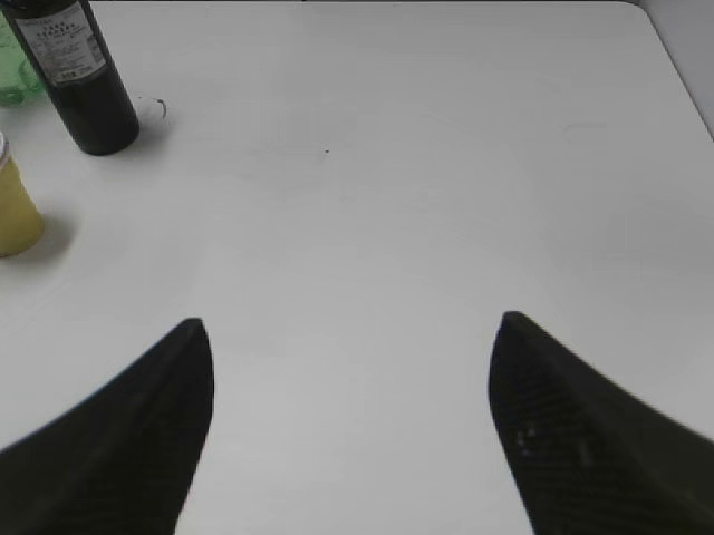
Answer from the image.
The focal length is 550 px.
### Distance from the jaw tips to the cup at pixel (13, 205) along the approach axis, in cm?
28.6cm

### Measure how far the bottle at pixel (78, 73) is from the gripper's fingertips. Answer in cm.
41.4cm

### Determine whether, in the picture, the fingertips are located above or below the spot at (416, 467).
above

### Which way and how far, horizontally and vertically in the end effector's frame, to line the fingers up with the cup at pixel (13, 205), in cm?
left by 24.3cm and down by 6.6cm

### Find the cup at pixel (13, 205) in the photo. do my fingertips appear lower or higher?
lower

